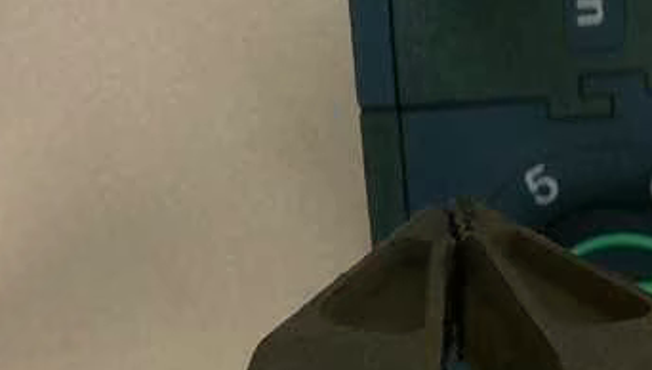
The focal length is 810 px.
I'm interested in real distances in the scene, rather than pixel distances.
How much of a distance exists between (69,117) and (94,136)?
0.01 metres

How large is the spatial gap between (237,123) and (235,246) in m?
0.05

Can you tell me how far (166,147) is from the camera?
12.18 inches

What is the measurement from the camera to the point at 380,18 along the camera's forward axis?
7.78 inches

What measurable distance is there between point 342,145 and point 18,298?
0.477ft

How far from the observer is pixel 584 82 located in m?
0.20

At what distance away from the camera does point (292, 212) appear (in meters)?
0.31

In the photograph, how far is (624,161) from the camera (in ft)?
0.66

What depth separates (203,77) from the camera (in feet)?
0.98

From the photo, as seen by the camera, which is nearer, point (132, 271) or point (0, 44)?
point (0, 44)

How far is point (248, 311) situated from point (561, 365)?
256 mm

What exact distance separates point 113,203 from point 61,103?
0.04 metres

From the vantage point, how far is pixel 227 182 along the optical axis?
0.31m

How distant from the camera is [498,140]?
0.20 metres

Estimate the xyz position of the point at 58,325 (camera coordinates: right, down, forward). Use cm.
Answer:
(-10.5, 5.5, 34.1)

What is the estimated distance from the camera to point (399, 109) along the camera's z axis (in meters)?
0.20

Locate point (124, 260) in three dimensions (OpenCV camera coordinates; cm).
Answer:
(-7.7, 2.8, 32.8)

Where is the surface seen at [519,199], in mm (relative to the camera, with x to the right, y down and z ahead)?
(50, 4, 208)

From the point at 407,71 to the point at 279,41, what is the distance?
9.9cm
